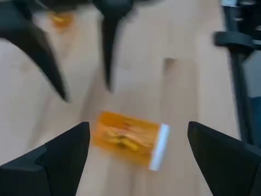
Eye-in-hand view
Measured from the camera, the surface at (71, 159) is 3.0 inches away.
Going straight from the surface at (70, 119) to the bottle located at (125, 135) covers 2.7 inches.
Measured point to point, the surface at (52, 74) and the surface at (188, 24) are 8.9 inches apart.
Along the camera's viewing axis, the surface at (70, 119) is 8.0 inches out.
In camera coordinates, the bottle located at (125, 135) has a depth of 7.6 inches.
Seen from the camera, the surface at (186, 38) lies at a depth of 10.5 inches.
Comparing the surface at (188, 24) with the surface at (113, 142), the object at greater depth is the surface at (188, 24).
